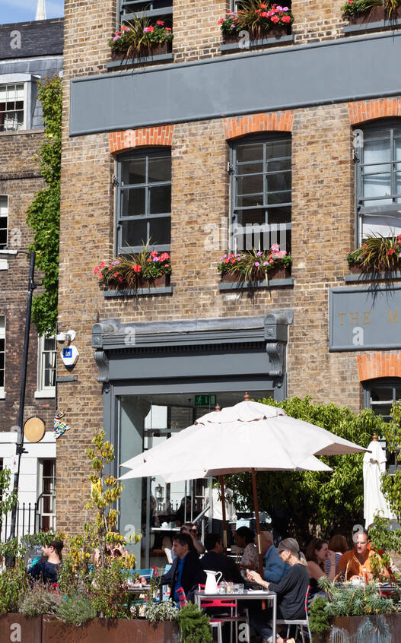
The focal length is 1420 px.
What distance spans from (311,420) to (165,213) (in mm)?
4800

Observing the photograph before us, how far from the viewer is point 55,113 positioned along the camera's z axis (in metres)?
30.9

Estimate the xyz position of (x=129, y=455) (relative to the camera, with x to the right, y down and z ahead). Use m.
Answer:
(-1.10, 2.10, 22.27)

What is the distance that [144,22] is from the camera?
22500 millimetres

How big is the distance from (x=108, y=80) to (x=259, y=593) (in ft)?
34.7

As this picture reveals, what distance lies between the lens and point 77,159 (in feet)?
75.3

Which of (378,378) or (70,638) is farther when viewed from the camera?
(378,378)

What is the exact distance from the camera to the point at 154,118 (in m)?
22.2

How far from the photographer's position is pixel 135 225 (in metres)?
22.5

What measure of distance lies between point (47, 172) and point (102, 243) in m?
8.40

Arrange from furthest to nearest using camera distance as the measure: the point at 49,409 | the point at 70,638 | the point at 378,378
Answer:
the point at 49,409, the point at 378,378, the point at 70,638

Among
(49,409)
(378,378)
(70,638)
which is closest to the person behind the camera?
(70,638)

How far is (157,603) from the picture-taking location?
13.9m

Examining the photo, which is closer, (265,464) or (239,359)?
(265,464)

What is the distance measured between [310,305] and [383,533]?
6542mm

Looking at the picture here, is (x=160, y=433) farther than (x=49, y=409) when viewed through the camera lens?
No

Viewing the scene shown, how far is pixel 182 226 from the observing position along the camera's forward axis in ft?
71.2

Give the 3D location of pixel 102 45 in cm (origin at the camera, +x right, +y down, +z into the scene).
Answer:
(-159, -449, 2292)

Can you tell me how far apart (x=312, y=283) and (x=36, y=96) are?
19.6 meters

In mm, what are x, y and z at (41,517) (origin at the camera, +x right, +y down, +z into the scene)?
(-4181, 5172, 37659)

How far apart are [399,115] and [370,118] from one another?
445 mm

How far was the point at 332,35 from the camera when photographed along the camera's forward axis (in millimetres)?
20771

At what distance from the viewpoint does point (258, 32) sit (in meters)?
21.4
